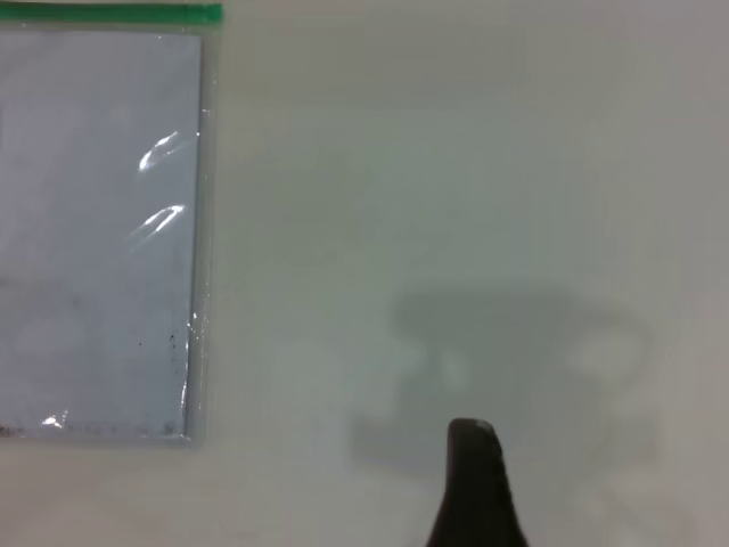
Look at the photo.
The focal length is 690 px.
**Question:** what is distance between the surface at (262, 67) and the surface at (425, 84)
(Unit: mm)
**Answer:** Approximately 91 mm

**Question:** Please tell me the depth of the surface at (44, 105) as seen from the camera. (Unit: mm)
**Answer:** Approximately 382 mm

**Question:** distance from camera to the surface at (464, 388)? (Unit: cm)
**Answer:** Approximately 37.2 cm

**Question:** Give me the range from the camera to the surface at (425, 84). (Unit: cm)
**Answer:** Approximately 38.8 cm

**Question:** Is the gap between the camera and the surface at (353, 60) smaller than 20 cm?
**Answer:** No

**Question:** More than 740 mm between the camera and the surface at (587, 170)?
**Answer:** No

